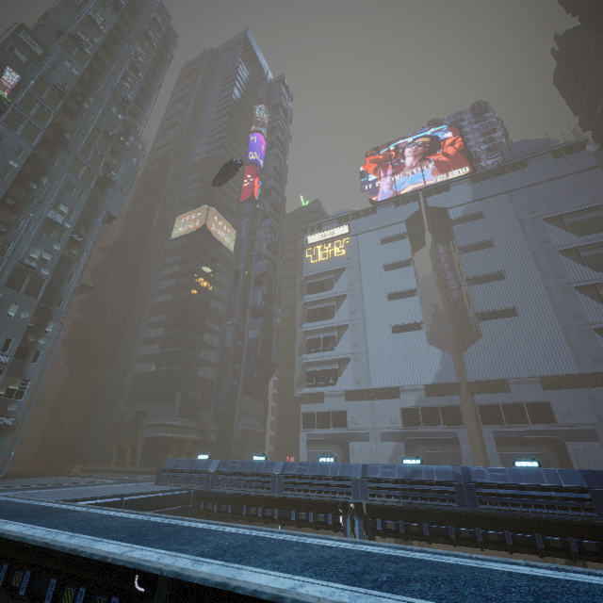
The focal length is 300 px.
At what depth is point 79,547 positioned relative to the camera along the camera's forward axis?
26.7ft

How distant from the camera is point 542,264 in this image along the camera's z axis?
43406 mm

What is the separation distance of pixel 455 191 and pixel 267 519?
57.4m

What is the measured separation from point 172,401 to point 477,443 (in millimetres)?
73378

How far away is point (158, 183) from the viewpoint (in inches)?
2496

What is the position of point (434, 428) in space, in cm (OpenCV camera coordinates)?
(1795, 1706, 4059)

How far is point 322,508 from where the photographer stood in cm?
1978

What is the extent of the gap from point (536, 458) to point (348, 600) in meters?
41.8

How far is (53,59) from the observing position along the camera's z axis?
113 feet

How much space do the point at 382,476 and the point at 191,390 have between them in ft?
112

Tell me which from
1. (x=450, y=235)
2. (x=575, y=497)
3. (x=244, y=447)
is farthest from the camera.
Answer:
(x=450, y=235)

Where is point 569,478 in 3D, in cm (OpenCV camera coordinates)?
(1372, 904, 1543)

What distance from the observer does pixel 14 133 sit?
97.4 feet

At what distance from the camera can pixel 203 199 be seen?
59.5 m

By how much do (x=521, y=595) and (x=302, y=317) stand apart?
55789 mm

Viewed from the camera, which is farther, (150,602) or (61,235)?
(61,235)

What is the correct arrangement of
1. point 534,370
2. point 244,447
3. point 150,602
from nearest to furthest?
point 150,602 < point 534,370 < point 244,447

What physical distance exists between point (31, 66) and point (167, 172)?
31652 mm

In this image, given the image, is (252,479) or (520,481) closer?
(520,481)

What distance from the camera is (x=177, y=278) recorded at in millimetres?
52719

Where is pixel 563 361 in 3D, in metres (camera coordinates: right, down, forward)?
(32.80, 7.48, 37.69)

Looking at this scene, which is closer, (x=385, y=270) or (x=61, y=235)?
(x=61, y=235)

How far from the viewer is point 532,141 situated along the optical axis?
55.6m
